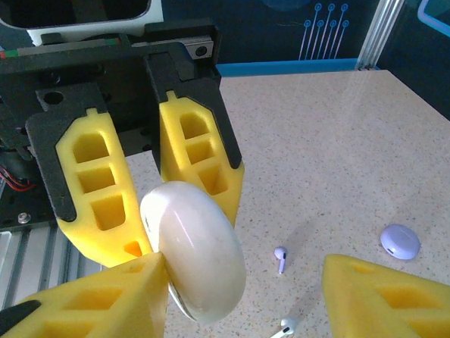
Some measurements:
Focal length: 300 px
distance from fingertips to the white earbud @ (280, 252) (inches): 11
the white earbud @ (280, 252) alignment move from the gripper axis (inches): 2 to the right; 8 down
